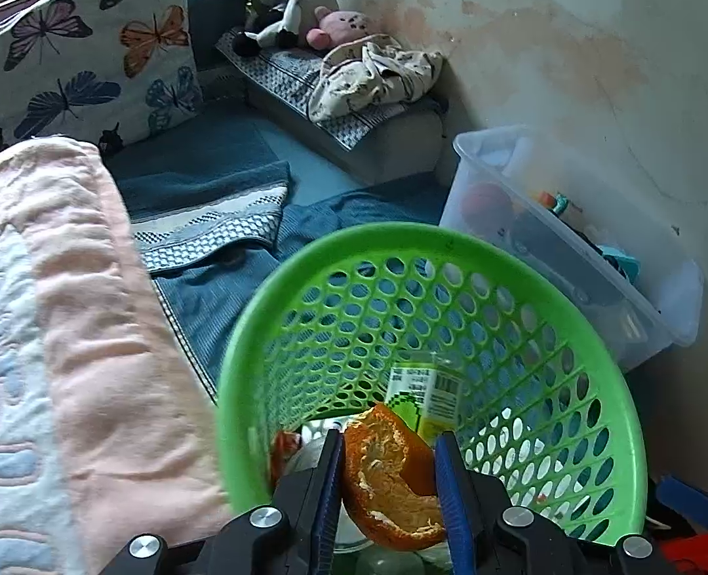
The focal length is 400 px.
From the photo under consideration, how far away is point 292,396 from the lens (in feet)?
1.053

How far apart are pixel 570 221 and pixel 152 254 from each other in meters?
0.774

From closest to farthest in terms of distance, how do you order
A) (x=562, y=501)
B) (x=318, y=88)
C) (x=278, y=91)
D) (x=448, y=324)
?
(x=562, y=501)
(x=448, y=324)
(x=318, y=88)
(x=278, y=91)

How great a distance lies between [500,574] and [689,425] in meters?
0.956

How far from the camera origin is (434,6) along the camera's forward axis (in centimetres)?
77.6

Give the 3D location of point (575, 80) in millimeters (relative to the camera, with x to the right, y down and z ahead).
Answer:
(415, -422, 626)

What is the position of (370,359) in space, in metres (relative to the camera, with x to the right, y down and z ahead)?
(0.014, 0.064, 0.358)

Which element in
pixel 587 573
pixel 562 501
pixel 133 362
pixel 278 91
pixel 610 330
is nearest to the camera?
pixel 587 573

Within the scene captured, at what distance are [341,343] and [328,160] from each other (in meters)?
0.673

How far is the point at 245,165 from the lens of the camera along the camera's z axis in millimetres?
843

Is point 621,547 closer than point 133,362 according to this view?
Yes

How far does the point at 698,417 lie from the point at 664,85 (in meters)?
0.701

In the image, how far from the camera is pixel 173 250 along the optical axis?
0.635 metres

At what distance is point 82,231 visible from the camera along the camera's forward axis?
0.751 feet

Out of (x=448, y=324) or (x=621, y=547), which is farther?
(x=448, y=324)

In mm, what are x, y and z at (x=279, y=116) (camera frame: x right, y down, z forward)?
(-198, -450, 980)

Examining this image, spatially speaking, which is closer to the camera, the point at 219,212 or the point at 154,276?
the point at 154,276

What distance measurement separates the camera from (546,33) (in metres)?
0.625

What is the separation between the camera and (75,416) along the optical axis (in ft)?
0.498

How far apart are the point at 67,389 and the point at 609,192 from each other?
84.1 cm

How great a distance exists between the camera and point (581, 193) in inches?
27.60

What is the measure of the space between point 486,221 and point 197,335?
0.448 m

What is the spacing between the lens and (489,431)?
34.4cm
